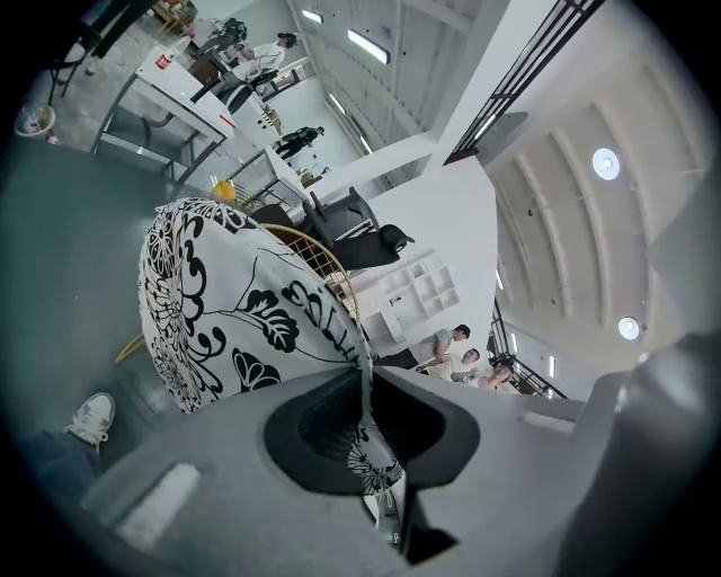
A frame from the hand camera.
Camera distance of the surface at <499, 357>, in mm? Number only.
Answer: 4789
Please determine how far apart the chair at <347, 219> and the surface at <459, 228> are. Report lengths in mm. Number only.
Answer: 2193
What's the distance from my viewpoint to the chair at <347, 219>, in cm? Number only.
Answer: 153.6
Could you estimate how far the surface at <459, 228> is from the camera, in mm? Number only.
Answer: 2675
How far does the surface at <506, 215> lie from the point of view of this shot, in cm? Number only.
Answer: 472.5
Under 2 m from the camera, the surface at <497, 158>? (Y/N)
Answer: N
